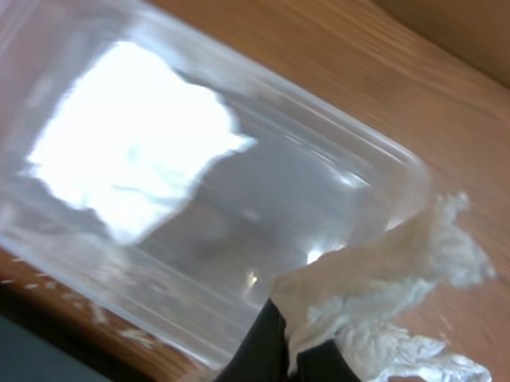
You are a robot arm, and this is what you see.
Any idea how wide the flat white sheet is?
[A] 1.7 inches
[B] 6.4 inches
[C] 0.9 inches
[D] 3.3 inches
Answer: B
